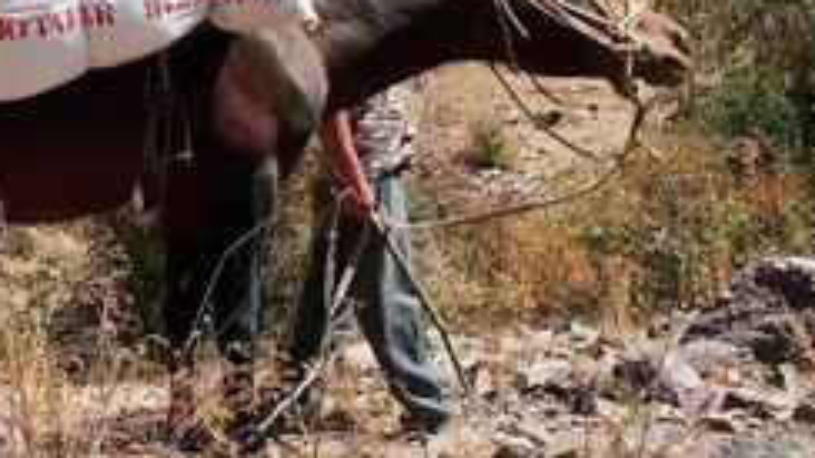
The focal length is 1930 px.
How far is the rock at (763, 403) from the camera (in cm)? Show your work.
Edge pixels: (722, 396), (794, 413)
Real span ~ 24.0 cm
Apparent span = sqrt((794 - 722)**2 + (413 - 396)**2) = 74 px
Depth = focal length * real span / apparent span = 1930 * 24.0 / 74 = 625.9 cm
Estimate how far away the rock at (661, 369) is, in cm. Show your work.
Edge pixels: (617, 358), (707, 386)
Real span ~ 32.1 cm
Apparent span = sqrt((707 - 617)**2 + (386 - 358)**2) = 94 px
Depth = focal length * real span / apparent span = 1930 * 32.1 / 94 = 659.1 cm
